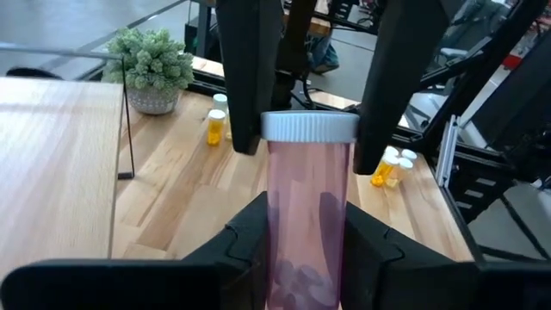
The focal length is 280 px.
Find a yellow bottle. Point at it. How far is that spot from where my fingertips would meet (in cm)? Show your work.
Where the fingertips would meet: pixel (303, 206), depth ≈ 11.0 cm
Yellow bottle: pixel (217, 115), depth ≈ 46.7 cm
Ahead = object depth - fingertip depth = 46.7 - 11.0 = 35.7 cm
Right of the fingertips ≈ -11.0 cm
Down from the fingertips ≈ -8.8 cm
Distance = √(ahead² + right² + down²) = √(35.7² + (-11.0)² + (-8.8)²) = 38.4 cm
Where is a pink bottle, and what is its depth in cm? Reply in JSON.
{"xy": [308, 136], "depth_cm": 7.0}
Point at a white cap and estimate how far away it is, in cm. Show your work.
Location: (289, 126)
Edges: (262, 126), (356, 126)
Size in the image = 356 - 262 = 94 px
Real size ≈ 2.6 cm
Depth = focal length × real size / size in the image = 280 × 2.6 / 94 = 7.7 cm
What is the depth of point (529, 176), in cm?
64.9
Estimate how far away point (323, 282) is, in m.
0.077
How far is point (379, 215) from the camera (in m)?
0.464
